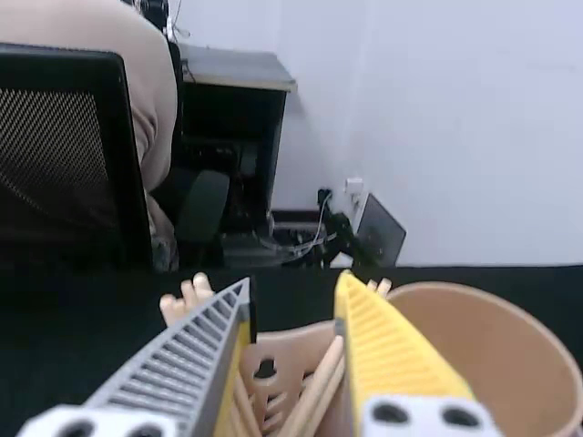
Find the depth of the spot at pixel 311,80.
Around 148.6 centimeters.

